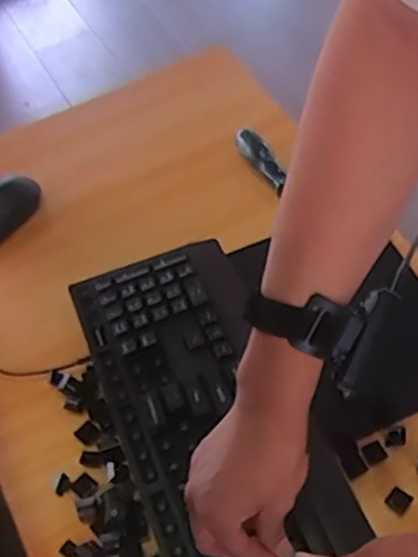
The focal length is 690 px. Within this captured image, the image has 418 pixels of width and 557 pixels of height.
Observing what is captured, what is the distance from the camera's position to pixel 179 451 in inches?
22.01

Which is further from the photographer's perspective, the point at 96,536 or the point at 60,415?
the point at 60,415

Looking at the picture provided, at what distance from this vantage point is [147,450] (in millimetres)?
562

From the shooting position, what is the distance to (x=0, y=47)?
2031 mm

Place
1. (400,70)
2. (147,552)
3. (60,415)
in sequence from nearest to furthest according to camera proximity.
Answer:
(400,70)
(147,552)
(60,415)

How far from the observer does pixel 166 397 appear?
1.895 feet

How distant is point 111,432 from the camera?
0.59 metres

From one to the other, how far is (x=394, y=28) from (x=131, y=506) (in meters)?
0.39

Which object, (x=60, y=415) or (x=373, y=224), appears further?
(x=60, y=415)

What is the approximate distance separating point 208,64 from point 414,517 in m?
0.60

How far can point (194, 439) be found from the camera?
0.56m

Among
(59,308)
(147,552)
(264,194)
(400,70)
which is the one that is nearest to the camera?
(400,70)

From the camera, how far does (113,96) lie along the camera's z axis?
0.88m

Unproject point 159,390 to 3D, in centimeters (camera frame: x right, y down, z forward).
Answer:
(-4.1, 9.5, 58.3)

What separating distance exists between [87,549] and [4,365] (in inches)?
7.94

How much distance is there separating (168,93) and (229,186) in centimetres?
17.4

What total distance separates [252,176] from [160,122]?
142 millimetres

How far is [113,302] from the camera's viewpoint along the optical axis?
25.47 inches

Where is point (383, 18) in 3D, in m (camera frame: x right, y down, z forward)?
(0.093, -0.138, 0.376)

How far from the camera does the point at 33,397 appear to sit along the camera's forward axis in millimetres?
627

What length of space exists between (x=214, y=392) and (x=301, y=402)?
158 millimetres

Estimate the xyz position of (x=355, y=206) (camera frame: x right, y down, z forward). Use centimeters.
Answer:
(8.7, -4.2, 40.7)
